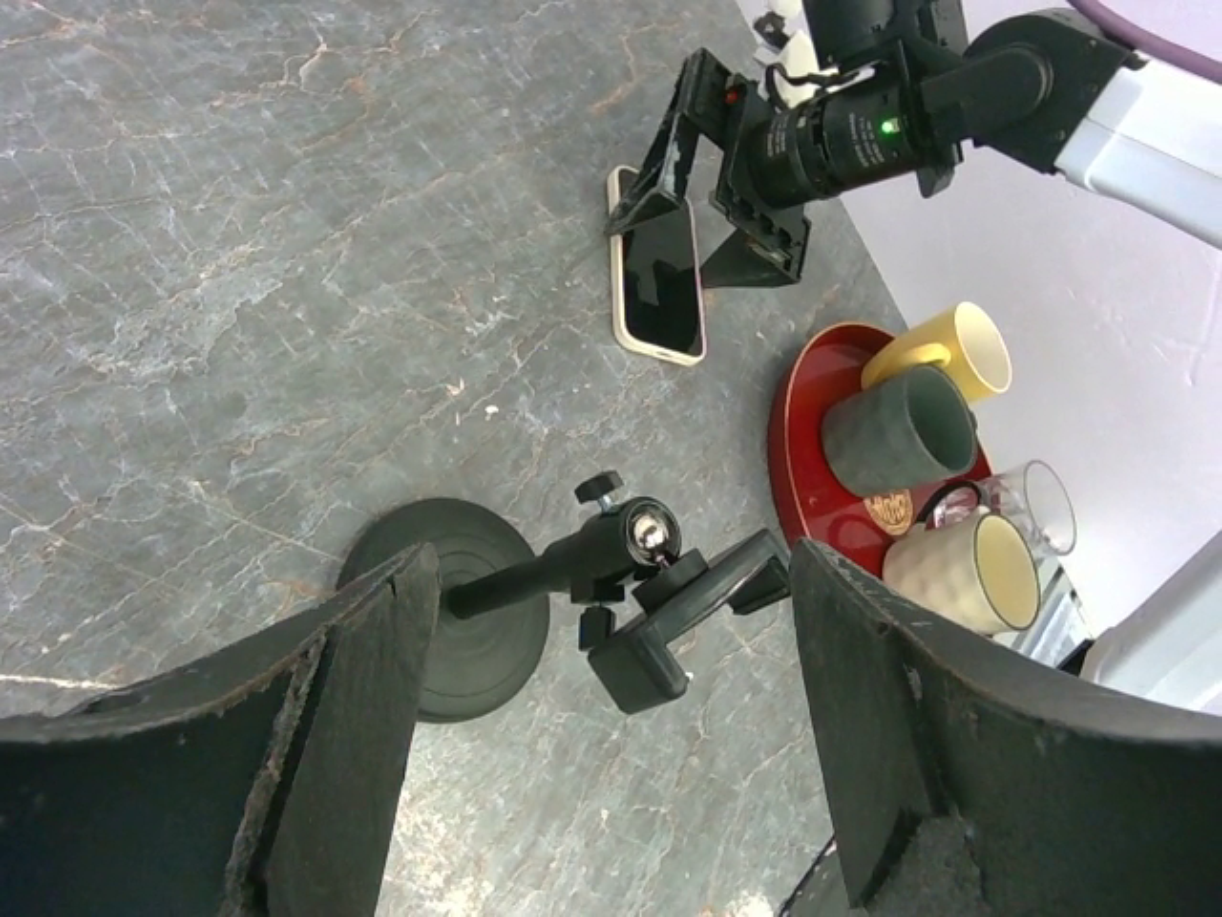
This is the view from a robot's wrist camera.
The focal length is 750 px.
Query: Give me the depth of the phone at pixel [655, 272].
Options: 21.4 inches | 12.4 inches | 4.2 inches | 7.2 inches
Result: 21.4 inches
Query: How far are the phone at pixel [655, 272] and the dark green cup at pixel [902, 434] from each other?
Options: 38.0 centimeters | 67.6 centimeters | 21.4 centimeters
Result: 21.4 centimeters
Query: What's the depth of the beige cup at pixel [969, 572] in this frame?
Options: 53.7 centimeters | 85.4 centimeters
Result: 53.7 centimeters
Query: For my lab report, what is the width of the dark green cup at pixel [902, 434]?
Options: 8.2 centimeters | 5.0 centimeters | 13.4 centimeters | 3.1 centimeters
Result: 8.2 centimeters
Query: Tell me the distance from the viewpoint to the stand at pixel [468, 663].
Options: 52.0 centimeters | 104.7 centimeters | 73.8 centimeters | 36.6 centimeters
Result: 36.6 centimeters
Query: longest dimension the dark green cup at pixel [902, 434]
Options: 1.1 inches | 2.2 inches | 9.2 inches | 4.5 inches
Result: 4.5 inches
